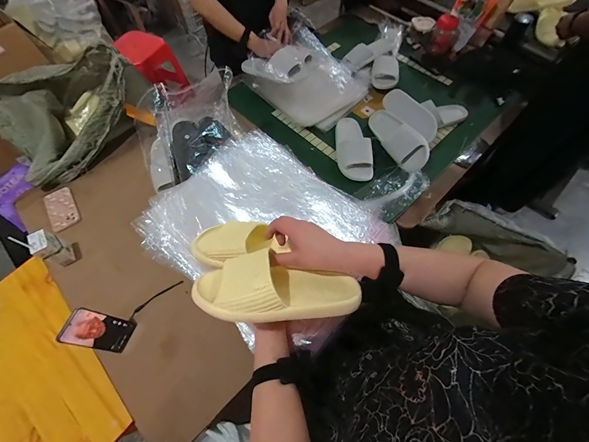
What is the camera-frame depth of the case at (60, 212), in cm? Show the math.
Opposite edges: (54, 191), (68, 228)
Physical size parallel to the image plane ~ 13.0 cm
Size in pixels = sqrt((68 - 54)**2 + (228 - 191)**2) = 40 px
Focal length ~ 270 px
Distance from the camera = focal length * physical size / size in pixels = 270 * 13.0 / 40 = 87.8 cm
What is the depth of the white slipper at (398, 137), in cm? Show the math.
Opposite edges: (375, 112), (424, 166)
Physical size parallel to the image plane ~ 26.5 cm
Size in pixels = sqrt((424 - 375)**2 + (166 - 112)**2) = 73 px
Distance from the camera = focal length * physical size / size in pixels = 270 * 26.5 / 73 = 98.0 cm
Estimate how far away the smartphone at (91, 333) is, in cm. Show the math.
Opposite edges: (64, 324), (128, 341)
Physical size parallel to the image plane ~ 15.9 cm
Size in pixels = sqrt((128 - 64)**2 + (341 - 324)**2) = 66 px
Distance from the camera = focal length * physical size / size in pixels = 270 * 15.9 / 66 = 65.0 cm
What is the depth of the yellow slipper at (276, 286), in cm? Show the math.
Opposite edges: (191, 296), (358, 282)
Physical size parallel to the image plane ~ 25.5 cm
Size in pixels = sqrt((358 - 191)**2 + (296 - 282)**2) = 168 px
Distance from the camera = focal length * physical size / size in pixels = 270 * 25.5 / 168 = 41.0 cm
